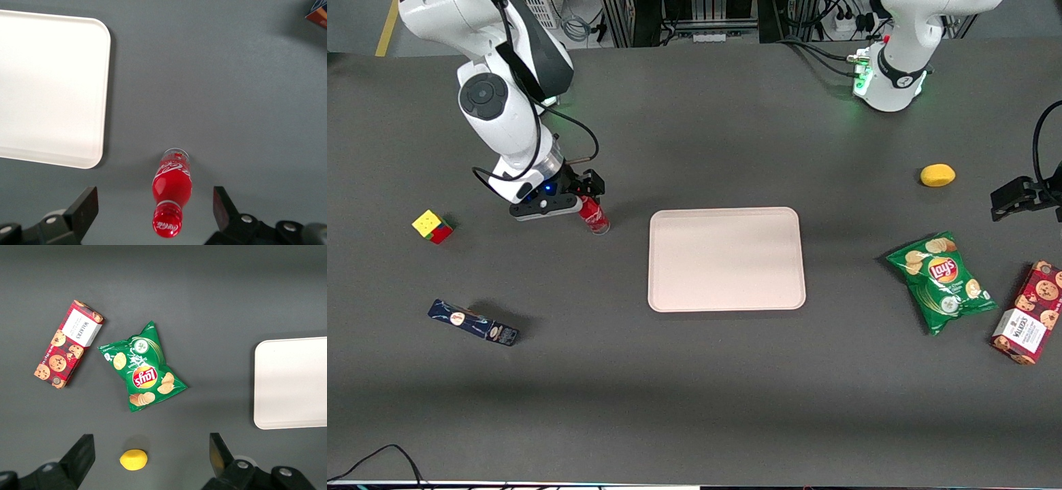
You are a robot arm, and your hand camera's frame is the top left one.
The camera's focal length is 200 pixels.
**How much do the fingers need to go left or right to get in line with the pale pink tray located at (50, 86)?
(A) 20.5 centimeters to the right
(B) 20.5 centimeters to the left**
(B) 20.5 centimeters to the left

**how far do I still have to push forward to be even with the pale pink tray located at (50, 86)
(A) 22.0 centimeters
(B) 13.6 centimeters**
(A) 22.0 centimeters

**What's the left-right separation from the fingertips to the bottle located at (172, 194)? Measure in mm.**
17 millimeters to the right

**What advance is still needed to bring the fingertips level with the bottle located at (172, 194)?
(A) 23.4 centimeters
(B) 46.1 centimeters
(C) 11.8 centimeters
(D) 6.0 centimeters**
(D) 6.0 centimeters

